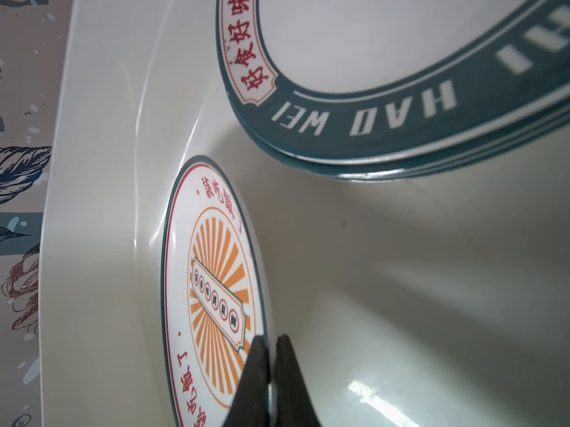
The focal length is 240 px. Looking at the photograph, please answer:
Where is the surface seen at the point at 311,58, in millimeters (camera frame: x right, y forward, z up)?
(12, 107, 65)

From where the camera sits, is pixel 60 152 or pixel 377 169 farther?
pixel 60 152

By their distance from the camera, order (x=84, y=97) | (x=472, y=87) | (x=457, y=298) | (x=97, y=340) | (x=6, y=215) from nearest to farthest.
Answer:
(x=472, y=87) < (x=457, y=298) < (x=84, y=97) < (x=97, y=340) < (x=6, y=215)

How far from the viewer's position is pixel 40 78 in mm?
424

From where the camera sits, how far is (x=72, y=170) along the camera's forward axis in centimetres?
17.3

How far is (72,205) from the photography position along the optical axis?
18.8 centimetres

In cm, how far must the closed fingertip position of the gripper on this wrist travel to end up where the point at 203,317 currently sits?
9.2

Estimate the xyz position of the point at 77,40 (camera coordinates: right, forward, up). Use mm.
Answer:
(-122, 132, 96)

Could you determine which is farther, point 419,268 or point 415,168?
point 419,268

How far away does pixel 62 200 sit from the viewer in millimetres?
181

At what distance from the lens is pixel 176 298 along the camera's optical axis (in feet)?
0.643

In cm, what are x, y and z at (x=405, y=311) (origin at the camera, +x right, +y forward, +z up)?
(4.8, 10.0, -3.7)

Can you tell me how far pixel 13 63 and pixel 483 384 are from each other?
2.295 feet

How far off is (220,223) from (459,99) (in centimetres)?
12.3

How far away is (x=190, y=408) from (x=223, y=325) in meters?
0.075

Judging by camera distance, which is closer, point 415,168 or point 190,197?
point 415,168

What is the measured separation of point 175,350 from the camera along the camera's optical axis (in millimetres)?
191

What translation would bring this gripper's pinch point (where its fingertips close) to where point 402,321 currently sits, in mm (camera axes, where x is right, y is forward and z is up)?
(53, 6, 8)

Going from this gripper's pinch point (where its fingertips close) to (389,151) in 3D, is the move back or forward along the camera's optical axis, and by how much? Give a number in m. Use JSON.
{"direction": "back", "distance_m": 0.019}

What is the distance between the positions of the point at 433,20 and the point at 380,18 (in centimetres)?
1.9

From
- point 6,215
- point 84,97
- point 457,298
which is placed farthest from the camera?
point 6,215

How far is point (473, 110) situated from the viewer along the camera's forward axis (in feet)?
0.211

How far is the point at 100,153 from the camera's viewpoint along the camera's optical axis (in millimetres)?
176

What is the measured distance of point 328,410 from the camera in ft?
0.391

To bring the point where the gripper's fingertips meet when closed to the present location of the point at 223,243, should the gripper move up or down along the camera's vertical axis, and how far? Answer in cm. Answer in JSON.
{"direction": "up", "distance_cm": 3.2}

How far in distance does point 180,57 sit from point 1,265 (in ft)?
2.002

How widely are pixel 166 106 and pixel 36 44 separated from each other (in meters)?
0.480
